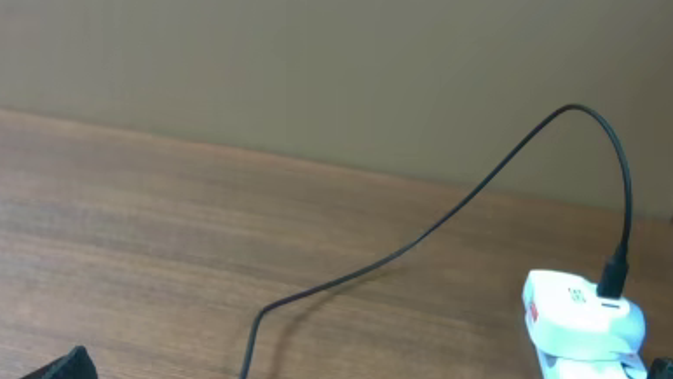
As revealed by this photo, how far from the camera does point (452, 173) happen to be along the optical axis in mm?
625

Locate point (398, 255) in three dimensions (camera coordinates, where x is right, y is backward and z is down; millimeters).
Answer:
(53, -482, 56)

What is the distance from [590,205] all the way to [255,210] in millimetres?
365

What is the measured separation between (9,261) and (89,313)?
3.58 inches

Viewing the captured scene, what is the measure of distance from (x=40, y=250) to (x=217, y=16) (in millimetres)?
291

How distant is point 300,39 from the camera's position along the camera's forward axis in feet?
1.93

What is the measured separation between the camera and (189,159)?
0.61m

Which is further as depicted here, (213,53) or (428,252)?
(213,53)

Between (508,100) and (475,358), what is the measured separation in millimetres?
301

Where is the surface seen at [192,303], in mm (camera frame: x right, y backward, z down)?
(-99, -402, 79)

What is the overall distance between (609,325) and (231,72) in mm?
450

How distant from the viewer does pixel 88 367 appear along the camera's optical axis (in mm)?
98

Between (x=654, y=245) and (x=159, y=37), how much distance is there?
55.6 centimetres

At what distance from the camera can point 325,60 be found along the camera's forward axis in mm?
594

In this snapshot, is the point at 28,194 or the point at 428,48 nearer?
the point at 28,194

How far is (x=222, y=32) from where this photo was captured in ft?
1.97

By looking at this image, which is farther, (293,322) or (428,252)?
(428,252)

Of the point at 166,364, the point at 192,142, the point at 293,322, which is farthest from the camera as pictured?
the point at 192,142

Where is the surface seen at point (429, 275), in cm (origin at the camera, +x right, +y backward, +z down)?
(7.7, -46.2, 7.0)

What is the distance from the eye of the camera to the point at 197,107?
2.112ft

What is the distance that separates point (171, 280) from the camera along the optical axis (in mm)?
423

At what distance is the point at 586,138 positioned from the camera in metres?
0.58

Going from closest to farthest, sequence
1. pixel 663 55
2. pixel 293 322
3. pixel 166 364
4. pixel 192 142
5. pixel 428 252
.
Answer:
pixel 166 364
pixel 293 322
pixel 428 252
pixel 663 55
pixel 192 142
